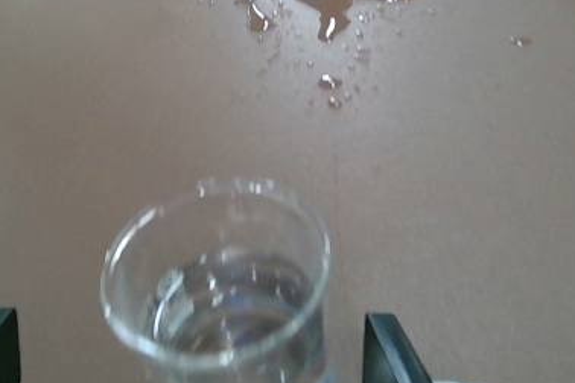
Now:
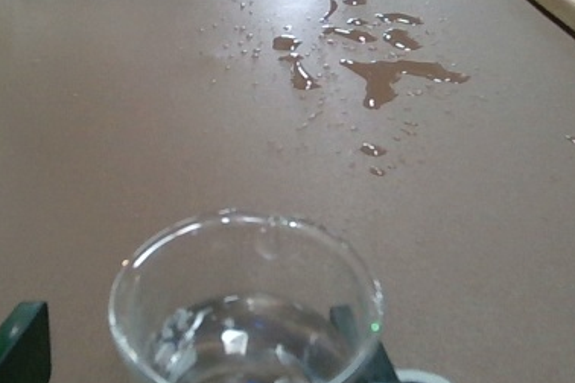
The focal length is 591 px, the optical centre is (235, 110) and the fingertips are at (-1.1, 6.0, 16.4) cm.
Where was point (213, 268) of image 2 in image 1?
[190, 234]
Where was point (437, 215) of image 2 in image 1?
[392, 138]
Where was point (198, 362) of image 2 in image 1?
[191, 311]
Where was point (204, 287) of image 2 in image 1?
[184, 253]
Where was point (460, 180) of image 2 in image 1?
[412, 100]
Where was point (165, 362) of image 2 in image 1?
[155, 323]
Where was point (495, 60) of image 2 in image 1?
out of view
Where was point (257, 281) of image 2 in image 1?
[230, 238]
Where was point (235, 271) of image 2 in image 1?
[209, 233]
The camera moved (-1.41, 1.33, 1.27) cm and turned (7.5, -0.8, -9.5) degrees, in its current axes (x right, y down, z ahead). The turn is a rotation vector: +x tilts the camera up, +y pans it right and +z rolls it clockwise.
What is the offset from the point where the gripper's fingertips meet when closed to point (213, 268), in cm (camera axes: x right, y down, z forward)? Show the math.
Match in image 1: (190, 234)
Lens distortion: small
Corrected for the turn = (190, 234) rotated by (-7.5, 0.8, 9.5) degrees = (170, 308)
Shift in x = 170 − 213 = -43 px
Pixels from centre = 170 − 235 = -65 px
Depth = (focal length × move right − pixels from centre × move ahead) / shift = (591 × (-1.41) − (-65) × 1.27) / (-43) = (-833.31 − (-82.55)) / (-43) = -750.76 / (-43) = 17.5 cm
Right of the camera = (x − centre x) × depth / focal length = (213 − 235) × 17.5 / 591 = -0.7 cm
Down from the camera = (y − centre y) × depth / focal length = (268 − 110) × 17.5 / 591 = 4.7 cm
From the fingertips = (right, down, depth) − fingertips = (-0.7, 4.7, 17.5) − (-1.1, 6.0, 16.4) = (0.4, -1.3, 1.1) cm
Between the fingers? maybe
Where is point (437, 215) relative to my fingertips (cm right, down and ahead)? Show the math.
Match in image 1: (392, 138)
Lens distortion: small
Corrected for the turn = (392, 138) rotated by (-7.5, 0.8, 9.5) degrees = (390, 243)
Shift in x = 390 − 437 = -47 px
Pixels from centre = 390 − 235 = 155 px
Depth = (focal length × move right − pixels from centre × move ahead) / shift = (591 × (-1.41) − 155 × 1.27) / (-47) = (-833.31 − 196.85) / (-47) = -1030.16 / (-47) = 21.9 cm
Right of the camera = (x − centre x) × depth / focal length = (437 − 235) × 21.9 / 591 = 7.5 cm
Down from the camera = (y − centre y) × depth / focal length = (215 − 110) × 21.9 / 591 = 3.9 cm
From the fingertips = (right, down, depth) − fingertips = (7.5, 3.9, 21.9) − (-1.1, 6.0, 16.4) = (8.6, -2.1, 5.5) cm
Between the fingers? no
